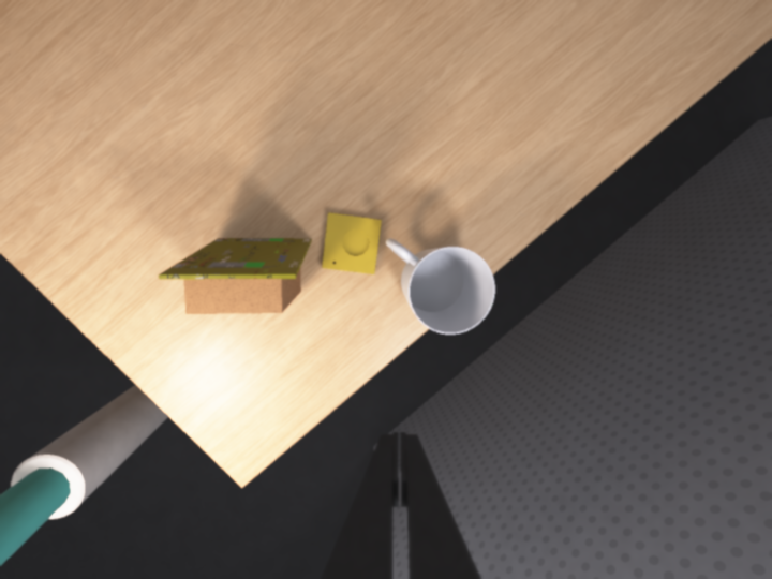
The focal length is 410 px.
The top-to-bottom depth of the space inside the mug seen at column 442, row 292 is 105 mm.
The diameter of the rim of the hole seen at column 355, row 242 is 35 mm.
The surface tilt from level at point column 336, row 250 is 1°.
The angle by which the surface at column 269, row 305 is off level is 0°.
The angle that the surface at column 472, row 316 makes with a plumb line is 3°.
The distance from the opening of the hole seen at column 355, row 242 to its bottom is 5 mm.
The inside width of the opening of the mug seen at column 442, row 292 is 96 mm.
